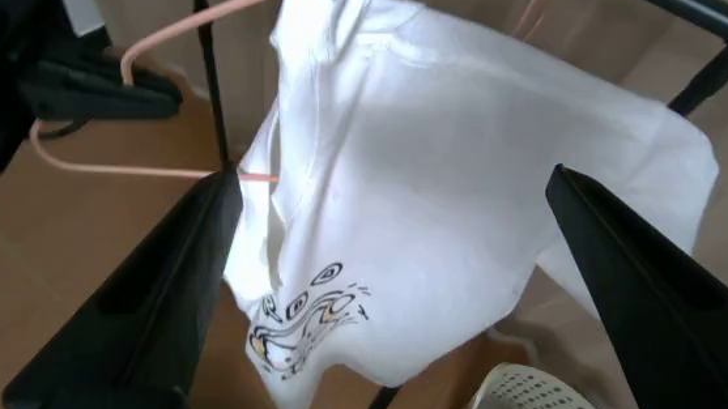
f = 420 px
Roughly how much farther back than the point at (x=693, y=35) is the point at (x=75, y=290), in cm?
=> 63.5 centimetres
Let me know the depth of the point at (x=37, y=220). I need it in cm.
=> 128.1 centimetres
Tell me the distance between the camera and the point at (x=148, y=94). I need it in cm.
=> 41.6 centimetres
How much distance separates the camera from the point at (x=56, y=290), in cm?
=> 118.9 centimetres
